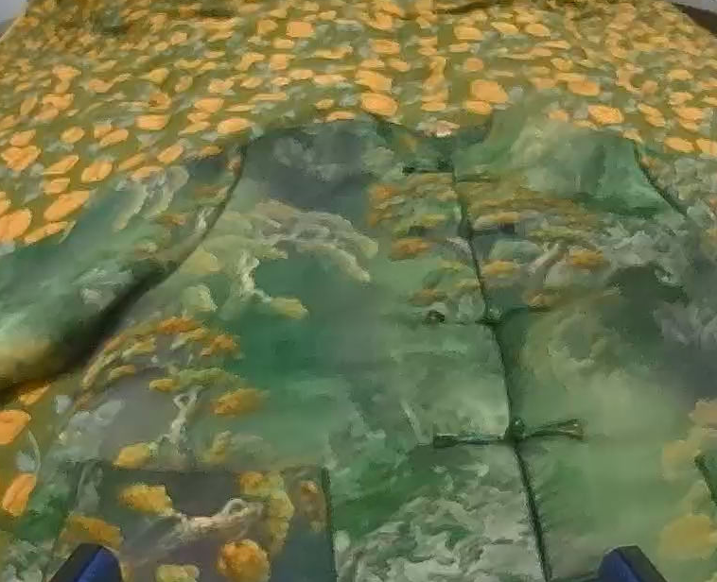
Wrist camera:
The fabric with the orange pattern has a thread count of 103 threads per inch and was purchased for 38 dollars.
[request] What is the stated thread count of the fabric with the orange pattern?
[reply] 103 threads per inch
[request] Tell me whether the padded green jacket at (410, 375) is closer to the camera than the orange-flowered green quilt at (268, 44).
[reply] Yes
[request] Please estimate how far the padded green jacket at (410, 375) lies from the orange-flowered green quilt at (268, 44). No need to be exact.
[reply] 765 mm
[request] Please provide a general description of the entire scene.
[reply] A green jacket with a pattern of trees and cloud-like shapes is laid out on a green fabric covered in orange flower-like shapes. The jacket has dark knotted fastenings along its front and a patch pocket near the lower left. Two blue gripper tips are visible at the bottom edge of the photo.
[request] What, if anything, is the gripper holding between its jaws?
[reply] Nothing
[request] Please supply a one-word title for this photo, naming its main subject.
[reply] Jacket
